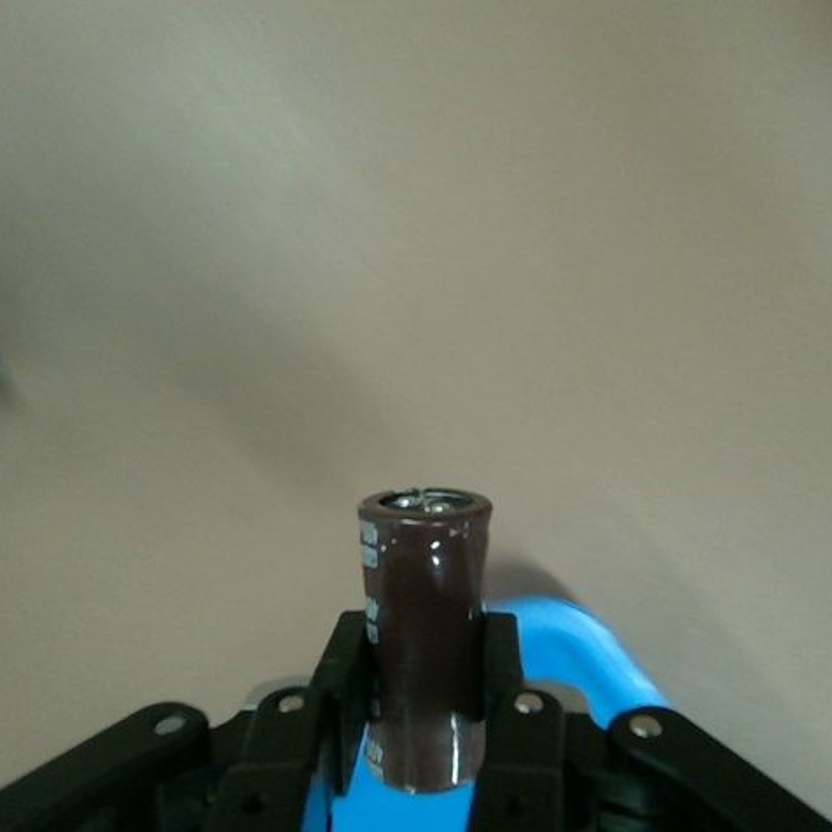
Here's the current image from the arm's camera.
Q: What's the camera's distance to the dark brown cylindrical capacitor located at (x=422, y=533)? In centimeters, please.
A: 13.6 centimeters
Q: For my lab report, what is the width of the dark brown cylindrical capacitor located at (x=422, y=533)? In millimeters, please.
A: 24 millimeters
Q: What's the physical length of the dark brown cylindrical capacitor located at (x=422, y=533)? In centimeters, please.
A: 6.3 centimeters
